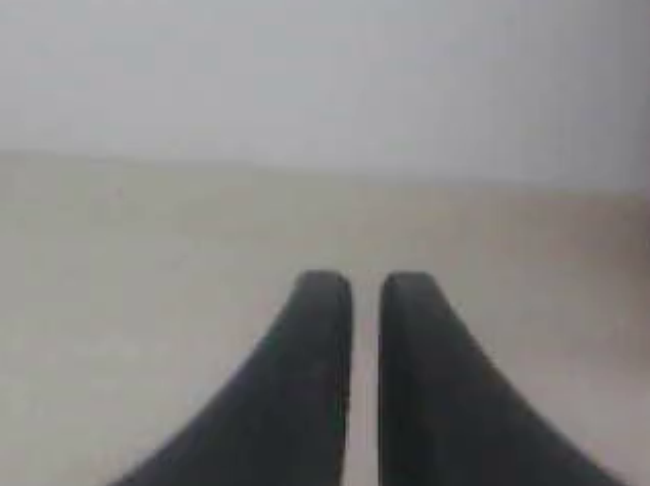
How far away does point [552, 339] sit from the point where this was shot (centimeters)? 53.4 cm
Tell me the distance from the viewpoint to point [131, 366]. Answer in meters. 0.509 m
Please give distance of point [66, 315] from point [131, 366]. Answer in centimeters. 6.1 cm
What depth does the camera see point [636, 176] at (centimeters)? 69.0 cm
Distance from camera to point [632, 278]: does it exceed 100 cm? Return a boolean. false
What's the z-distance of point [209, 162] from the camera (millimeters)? 705 mm
